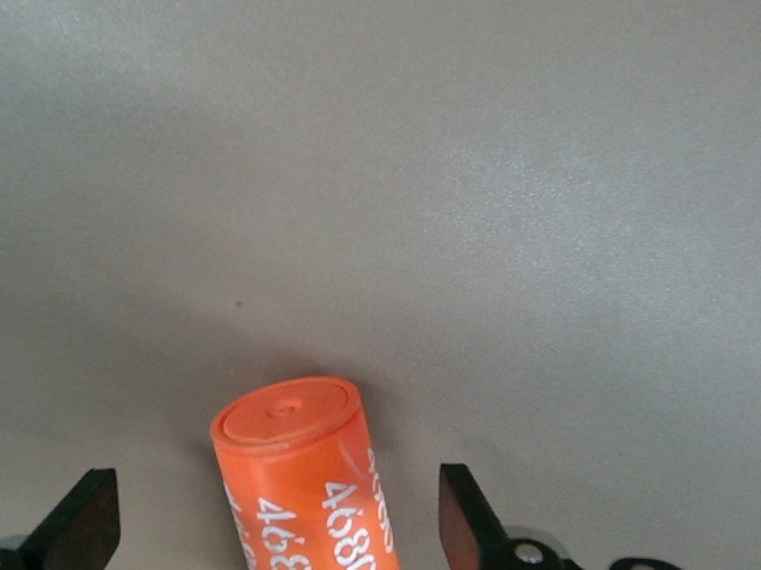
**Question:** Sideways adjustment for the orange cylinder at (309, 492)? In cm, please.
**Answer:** right by 0.9 cm

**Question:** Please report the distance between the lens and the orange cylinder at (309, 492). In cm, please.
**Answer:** 14.6 cm

